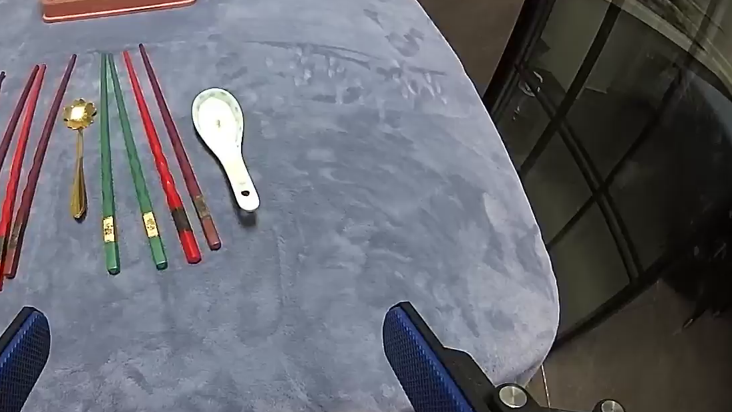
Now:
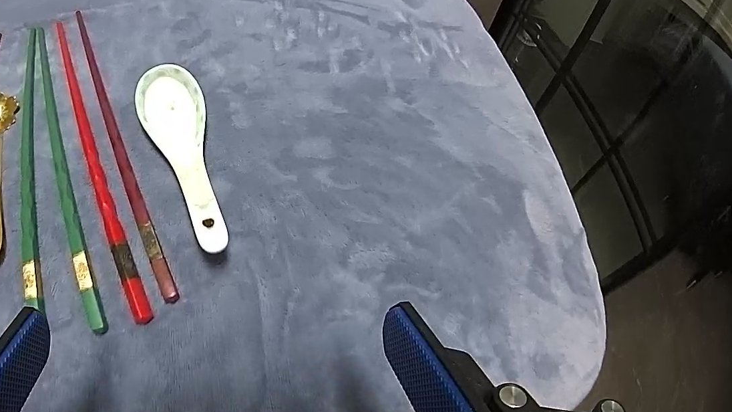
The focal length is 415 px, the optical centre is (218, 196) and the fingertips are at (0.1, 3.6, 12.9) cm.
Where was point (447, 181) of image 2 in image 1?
[421, 184]
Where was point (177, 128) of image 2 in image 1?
[222, 134]
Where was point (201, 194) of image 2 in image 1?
[240, 176]
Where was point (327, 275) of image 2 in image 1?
[328, 238]
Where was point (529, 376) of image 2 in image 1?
[487, 326]
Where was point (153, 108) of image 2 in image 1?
[204, 120]
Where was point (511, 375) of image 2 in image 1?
[471, 325]
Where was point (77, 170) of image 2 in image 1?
[146, 159]
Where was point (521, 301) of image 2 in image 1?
[478, 271]
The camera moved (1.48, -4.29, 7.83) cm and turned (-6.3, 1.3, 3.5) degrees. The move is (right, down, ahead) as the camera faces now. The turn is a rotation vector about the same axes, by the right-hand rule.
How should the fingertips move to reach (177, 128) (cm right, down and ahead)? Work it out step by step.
Same point in image 1: (222, 134)
Lens distortion: small
Without the rotation = (222, 134) rotated by (6.3, -1.3, -3.5) degrees = (207, 87)
Shift in y = 87 - 128 = -41 px
Pixels from centre = 87 - 196 = -109 px
Depth = (focal length * move down - pixels from centre * move ahead) / shift = (415 * (-4.29) - (-109) * 7.83) / (-41) = (-1780.35 - (-853.47)) / (-41) = -926.88 / (-41) = 22.6 cm
Right of the camera = (x - centre x) * depth / focal length = (177 - 218) * 22.6 / 415 = -2.2 cm
Down from the camera = (y - centre y) * depth / focal length = (128 - 196) * 22.6 / 415 = -3.7 cm
From the fingertips = (right, down, depth) - fingertips = (-2.2, -3.7, 22.6) - (0.1, 3.6, 12.9) = (-2.3, -7.3, 9.7) cm
Between the fingers? no
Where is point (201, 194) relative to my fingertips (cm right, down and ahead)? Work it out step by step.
Same point in image 1: (240, 176)
Lens distortion: small
Without the rotation = (240, 176) rotated by (6.3, -1.3, -3.5) degrees = (228, 129)
Shift in y = 129 - 194 = -65 px
Pixels from centre = 129 - 196 = -67 px
Depth = (focal length * move down - pixels from centre * move ahead) / shift = (415 * (-4.29) - (-67) * 7.83) / (-65) = (-1780.35 - (-524.61)) / (-65) = -1255.74 / (-65) = 19.3 cm
Right of the camera = (x - centre x) * depth / focal length = (201 - 218) * 19.3 / 415 = -0.8 cm
Down from the camera = (y - centre y) * depth / focal length = (194 - 196) * 19.3 / 415 = -0.1 cm
From the fingertips = (right, down, depth) - fingertips = (-0.8, -0.1, 19.3) - (0.1, 3.6, 12.9) = (-0.9, -3.7, 6.4) cm
Between the fingers? no
